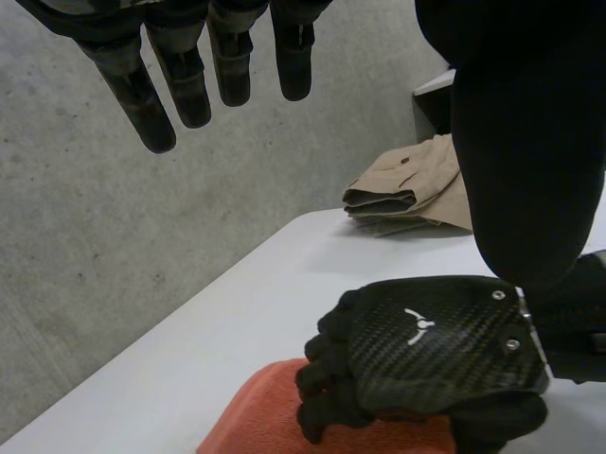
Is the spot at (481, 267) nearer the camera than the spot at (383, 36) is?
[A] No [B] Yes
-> B
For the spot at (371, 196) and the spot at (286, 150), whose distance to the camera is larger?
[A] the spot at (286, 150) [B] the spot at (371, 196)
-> A
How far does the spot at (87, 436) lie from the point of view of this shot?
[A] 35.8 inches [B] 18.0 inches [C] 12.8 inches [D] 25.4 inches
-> B
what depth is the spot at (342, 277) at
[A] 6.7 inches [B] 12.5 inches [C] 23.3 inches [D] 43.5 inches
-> C
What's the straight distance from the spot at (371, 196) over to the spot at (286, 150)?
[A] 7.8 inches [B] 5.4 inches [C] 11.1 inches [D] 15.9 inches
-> D
